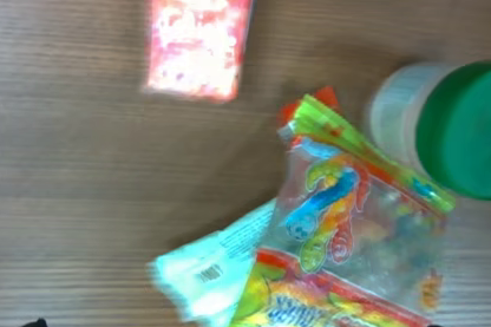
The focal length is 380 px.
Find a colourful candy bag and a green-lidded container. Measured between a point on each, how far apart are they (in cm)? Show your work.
Colourful candy bag: at (200, 18), depth ≈ 19.7 cm
Green-lidded container: at (472, 121), depth ≈ 17.7 cm
Offset in the image plane ≈ 14.1 cm
Depth offset = 19.7 - 17.7 = 2.0 cm
Distance = sqrt(offset in the image plane^2 + depth offset^2) = sqrt(14.1^2 + 2.0^2) = 14.2 cm
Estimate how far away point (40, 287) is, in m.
0.274
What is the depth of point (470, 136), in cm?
17.9
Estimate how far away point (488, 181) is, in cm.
18.4
